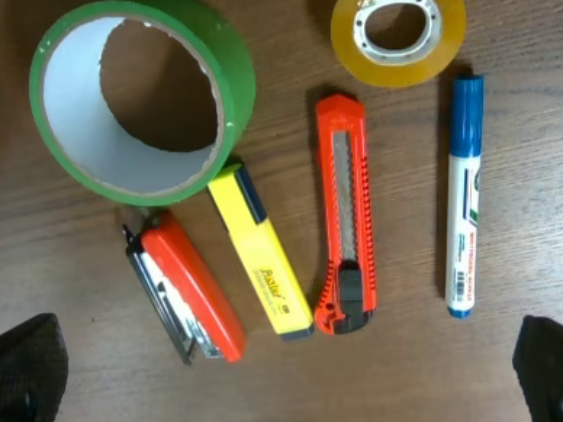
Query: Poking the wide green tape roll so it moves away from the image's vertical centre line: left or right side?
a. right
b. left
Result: a
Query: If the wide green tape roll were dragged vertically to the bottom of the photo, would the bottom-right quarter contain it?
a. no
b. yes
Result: a
